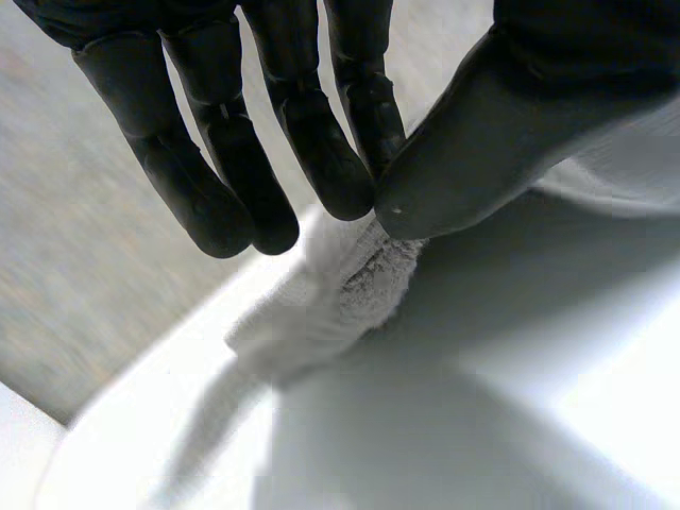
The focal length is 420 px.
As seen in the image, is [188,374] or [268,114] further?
[268,114]

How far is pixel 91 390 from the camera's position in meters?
0.645

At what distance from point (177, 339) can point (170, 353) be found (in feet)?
0.091

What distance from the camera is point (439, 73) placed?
30.50 inches

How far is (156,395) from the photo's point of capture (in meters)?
0.534

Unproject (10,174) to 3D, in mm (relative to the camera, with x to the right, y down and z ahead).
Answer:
(-450, -114, 562)

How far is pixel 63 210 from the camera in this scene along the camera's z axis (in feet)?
1.941

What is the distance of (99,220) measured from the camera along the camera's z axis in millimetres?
610

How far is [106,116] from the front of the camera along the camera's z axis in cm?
59.2

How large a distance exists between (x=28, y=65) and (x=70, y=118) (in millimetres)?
77

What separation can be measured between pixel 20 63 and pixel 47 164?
0.427ft

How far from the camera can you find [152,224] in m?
0.638

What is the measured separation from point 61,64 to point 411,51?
551 mm

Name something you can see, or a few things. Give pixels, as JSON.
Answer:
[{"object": "pale cloth", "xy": [340, 286]}]

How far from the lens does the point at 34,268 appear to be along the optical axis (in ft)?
1.938

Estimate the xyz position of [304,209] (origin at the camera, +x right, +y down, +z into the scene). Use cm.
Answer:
(-6.3, -8.4, 72.3)

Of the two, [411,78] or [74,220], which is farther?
[411,78]

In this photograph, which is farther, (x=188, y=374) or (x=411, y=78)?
(x=411, y=78)
